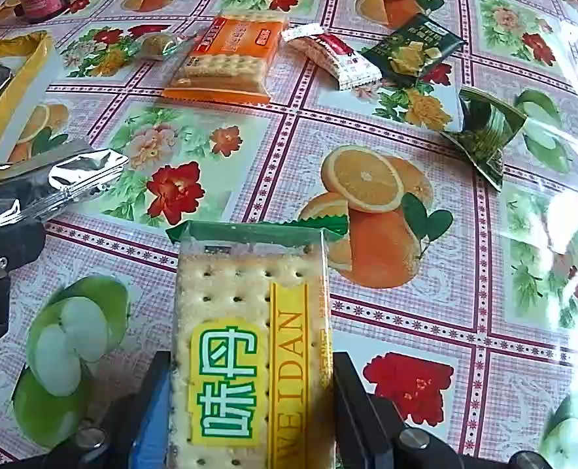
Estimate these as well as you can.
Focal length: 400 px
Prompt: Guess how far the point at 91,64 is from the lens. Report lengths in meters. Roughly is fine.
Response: 0.28

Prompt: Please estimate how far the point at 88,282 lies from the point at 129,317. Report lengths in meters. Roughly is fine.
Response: 0.03

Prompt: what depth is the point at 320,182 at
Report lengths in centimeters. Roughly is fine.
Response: 21

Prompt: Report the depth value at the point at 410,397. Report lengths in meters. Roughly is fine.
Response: 0.15

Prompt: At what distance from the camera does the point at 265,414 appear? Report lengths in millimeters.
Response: 97

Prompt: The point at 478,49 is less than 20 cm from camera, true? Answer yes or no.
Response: No

